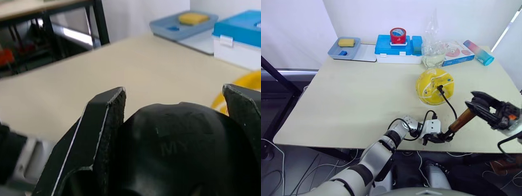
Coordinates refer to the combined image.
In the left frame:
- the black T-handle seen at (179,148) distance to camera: 6.7 centimeters.
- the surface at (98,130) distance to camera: 6.7 centimeters.
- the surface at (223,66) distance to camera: 62.3 centimeters.
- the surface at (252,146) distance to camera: 7.0 centimeters.
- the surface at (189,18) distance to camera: 89.0 centimeters.
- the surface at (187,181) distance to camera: 6.2 centimeters.
